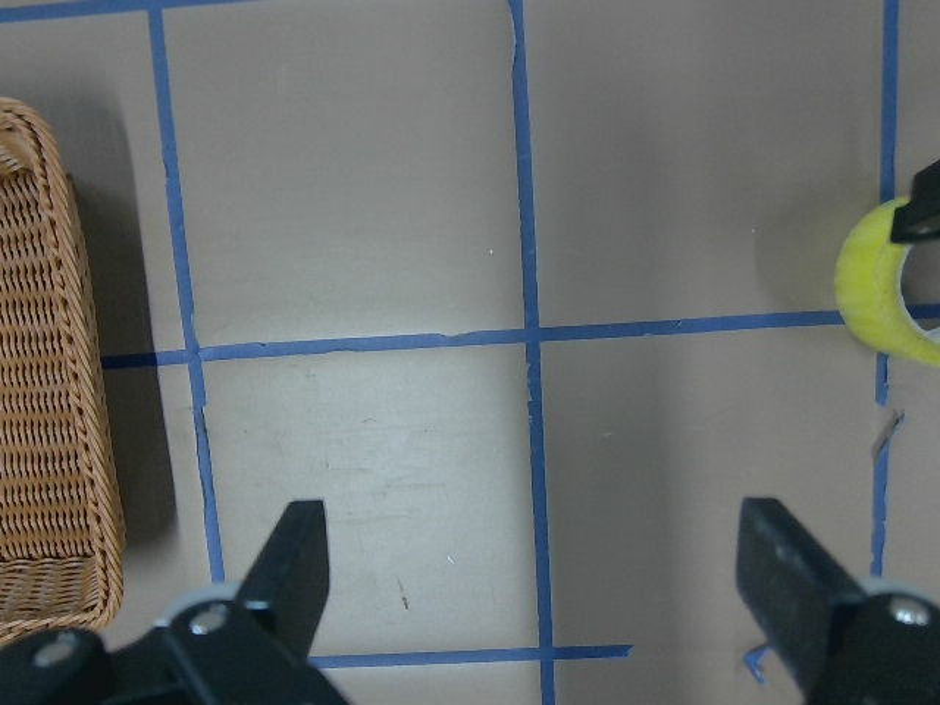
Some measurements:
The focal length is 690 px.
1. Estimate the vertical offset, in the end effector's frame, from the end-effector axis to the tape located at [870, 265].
up 3.5 cm
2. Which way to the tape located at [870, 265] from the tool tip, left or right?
right
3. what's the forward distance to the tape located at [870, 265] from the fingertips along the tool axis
28.4 cm
